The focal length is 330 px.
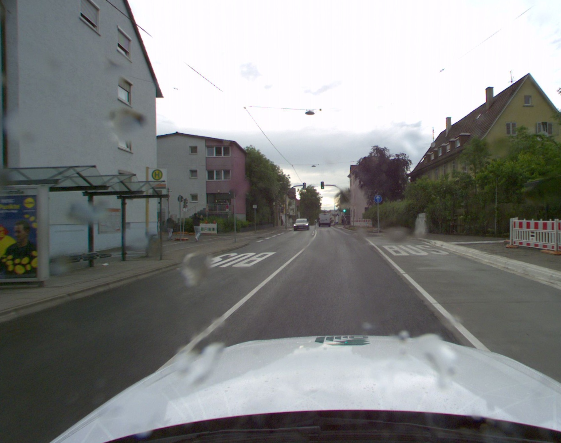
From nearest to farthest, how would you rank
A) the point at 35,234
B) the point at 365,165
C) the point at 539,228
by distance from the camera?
the point at 35,234, the point at 539,228, the point at 365,165

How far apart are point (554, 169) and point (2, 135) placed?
78.1ft

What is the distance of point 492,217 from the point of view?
16.1 metres

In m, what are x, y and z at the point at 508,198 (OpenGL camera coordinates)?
(11.92, 1.17, -15.17)

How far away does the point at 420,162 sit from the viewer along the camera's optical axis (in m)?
46.2

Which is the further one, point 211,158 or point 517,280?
point 211,158

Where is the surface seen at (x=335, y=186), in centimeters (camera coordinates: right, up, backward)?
(794, 489, -4470)

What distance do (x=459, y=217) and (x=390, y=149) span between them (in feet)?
95.0

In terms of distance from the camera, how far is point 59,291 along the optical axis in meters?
7.32

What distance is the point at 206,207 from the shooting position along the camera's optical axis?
3361 centimetres

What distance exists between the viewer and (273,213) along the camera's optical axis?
66.2 m

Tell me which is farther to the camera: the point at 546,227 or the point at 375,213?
the point at 375,213

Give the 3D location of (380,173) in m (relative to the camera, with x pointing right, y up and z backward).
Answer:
(14.08, 6.57, -43.20)

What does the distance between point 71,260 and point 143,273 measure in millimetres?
1983

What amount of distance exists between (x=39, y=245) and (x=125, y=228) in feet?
16.2

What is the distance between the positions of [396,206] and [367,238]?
886cm

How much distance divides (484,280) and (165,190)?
1174cm

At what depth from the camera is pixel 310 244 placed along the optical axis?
1756cm

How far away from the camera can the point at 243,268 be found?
32.5ft

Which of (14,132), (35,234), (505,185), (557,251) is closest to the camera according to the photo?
(35,234)

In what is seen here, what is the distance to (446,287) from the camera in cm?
619

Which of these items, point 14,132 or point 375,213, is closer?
point 14,132

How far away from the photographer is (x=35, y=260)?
795cm
